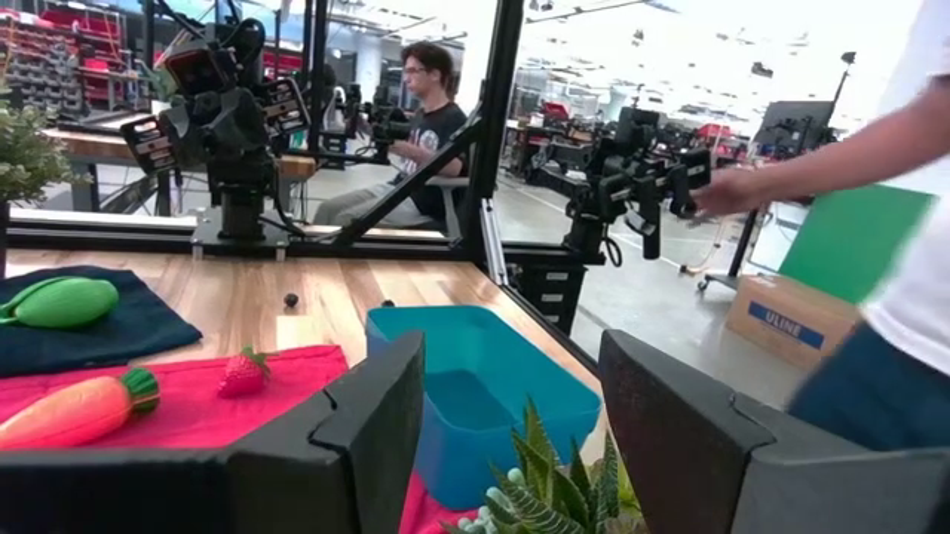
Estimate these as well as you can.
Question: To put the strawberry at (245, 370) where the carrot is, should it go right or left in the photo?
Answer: Left.

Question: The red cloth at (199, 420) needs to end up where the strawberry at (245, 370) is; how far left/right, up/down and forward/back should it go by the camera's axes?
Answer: 0.6 inches right; 1.2 inches up; 1.5 inches forward.

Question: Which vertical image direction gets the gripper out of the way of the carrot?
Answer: Up.

